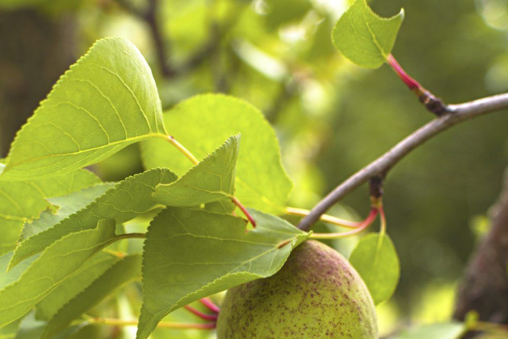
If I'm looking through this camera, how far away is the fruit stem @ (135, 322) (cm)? 29.2 cm.
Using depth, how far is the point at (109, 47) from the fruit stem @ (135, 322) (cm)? 7.6 cm.
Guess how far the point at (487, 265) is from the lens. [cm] 45.3 cm.
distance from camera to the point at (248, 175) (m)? 0.294 m.
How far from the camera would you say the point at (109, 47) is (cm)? 24.4 cm.
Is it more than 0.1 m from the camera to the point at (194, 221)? Yes.
